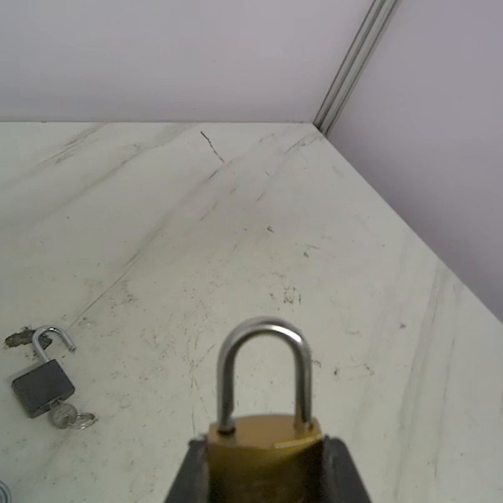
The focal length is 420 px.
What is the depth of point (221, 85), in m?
0.672
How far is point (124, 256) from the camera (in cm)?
42.6
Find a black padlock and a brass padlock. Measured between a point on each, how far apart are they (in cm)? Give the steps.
Black padlock: pixel (44, 387), depth ≈ 30.4 cm
Brass padlock: pixel (265, 450), depth ≈ 8.8 cm
Gap in the image plane ≈ 17.3 cm
Depth gap = 30.4 − 8.8 = 21.6 cm
Distance = √(gap in the image plane² + depth gap²) = √(17.3² + 21.6²) = 27.7 cm
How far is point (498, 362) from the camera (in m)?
0.559
